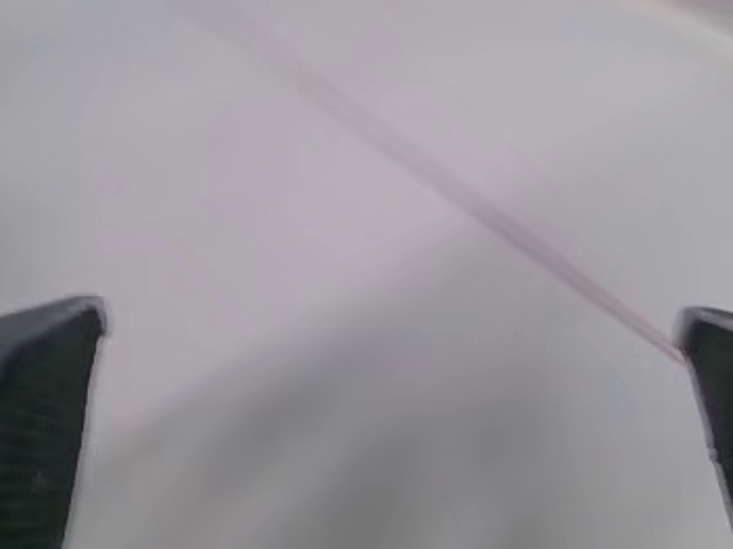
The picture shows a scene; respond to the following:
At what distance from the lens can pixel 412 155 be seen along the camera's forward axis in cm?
28.0

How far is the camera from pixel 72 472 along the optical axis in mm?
87

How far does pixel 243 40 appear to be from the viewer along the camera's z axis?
1.078ft

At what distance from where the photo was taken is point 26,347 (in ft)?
0.24

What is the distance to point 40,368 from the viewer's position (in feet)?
0.25

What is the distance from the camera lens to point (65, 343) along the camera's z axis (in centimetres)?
8.5

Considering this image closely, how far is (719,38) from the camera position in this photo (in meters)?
0.33

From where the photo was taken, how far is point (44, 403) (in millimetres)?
78
